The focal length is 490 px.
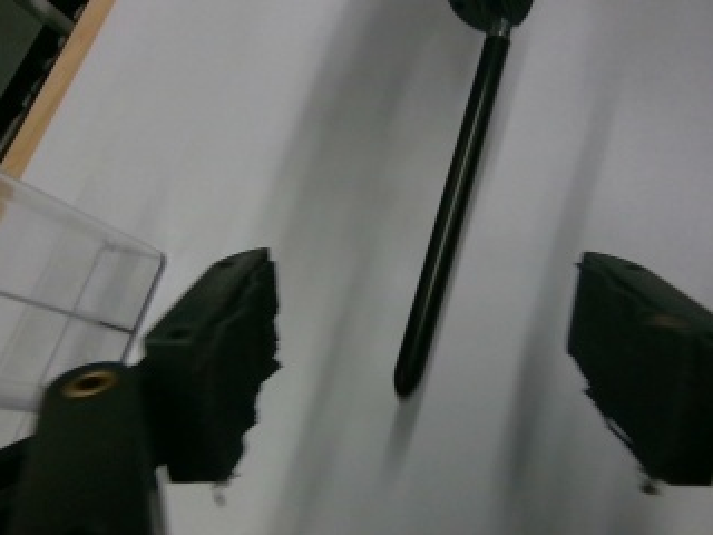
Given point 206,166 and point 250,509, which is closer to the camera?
point 250,509

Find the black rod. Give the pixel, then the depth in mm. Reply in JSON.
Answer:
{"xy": [453, 210], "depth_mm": 131}

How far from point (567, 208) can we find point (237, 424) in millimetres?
135

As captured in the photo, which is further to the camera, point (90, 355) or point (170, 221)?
point (170, 221)

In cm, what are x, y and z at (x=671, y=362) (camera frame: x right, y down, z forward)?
(4.7, 1.4, 6.9)

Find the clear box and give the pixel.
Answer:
[7,290]

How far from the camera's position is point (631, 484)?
129 mm

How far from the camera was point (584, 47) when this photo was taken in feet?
0.610

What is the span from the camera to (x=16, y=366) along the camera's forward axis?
20.1cm

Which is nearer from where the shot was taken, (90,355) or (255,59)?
(90,355)

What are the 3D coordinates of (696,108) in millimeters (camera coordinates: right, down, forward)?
(115, -54, 158)

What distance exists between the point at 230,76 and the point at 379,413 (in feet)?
0.722

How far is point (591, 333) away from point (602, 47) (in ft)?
0.468

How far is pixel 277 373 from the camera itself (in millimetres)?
197

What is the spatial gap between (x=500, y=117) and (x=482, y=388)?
108mm

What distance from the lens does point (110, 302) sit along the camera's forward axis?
23.1 centimetres

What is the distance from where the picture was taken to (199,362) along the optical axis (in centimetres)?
7.0

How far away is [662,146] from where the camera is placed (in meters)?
0.158

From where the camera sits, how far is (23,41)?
1.494 metres
